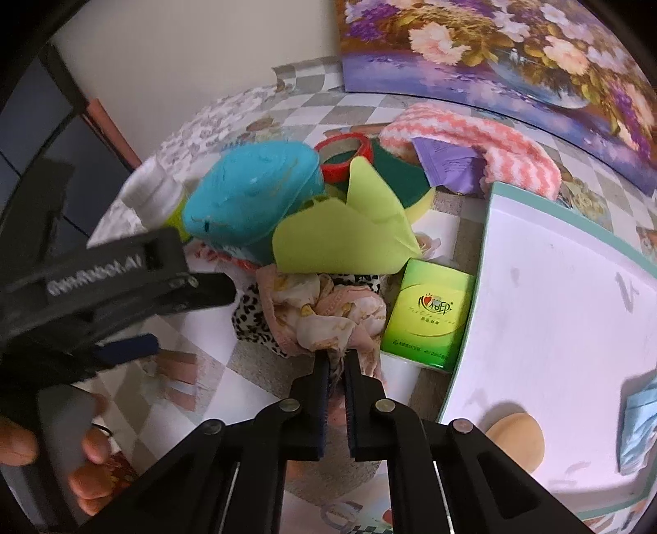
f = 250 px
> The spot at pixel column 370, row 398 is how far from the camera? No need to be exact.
8 cm
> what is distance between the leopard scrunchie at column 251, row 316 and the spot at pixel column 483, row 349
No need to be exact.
15 cm
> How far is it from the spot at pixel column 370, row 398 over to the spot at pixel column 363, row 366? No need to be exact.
5 cm
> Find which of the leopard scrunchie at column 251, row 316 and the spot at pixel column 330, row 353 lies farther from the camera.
The leopard scrunchie at column 251, row 316
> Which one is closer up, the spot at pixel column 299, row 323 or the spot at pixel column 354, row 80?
The spot at pixel column 299, row 323
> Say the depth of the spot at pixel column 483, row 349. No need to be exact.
14 cm
